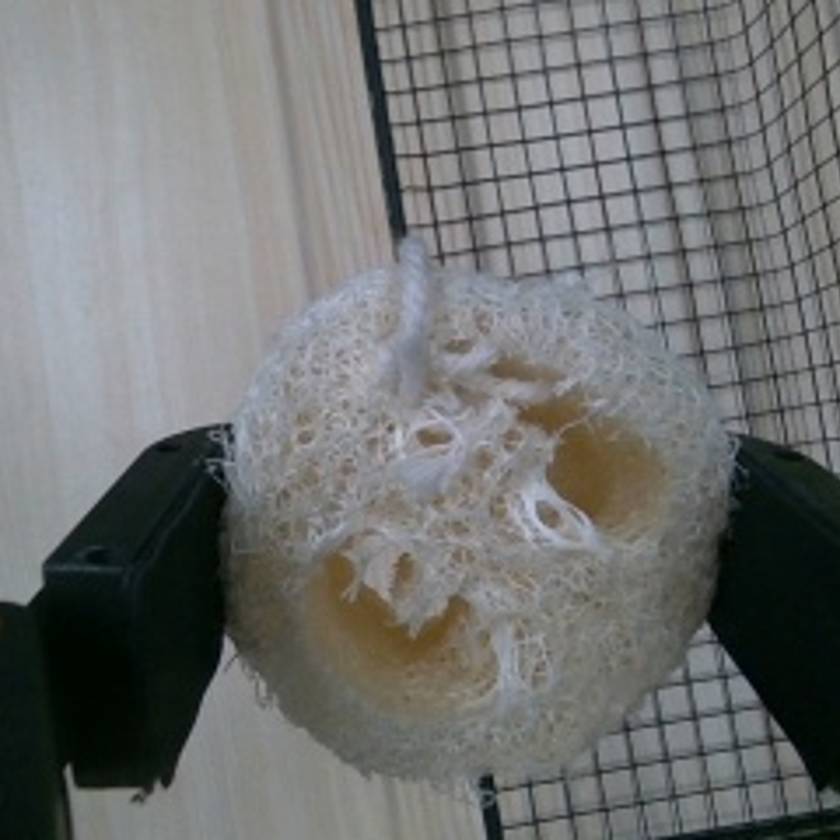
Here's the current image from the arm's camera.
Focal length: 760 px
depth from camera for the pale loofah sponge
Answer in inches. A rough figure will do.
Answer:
3 in
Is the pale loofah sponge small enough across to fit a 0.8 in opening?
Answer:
no
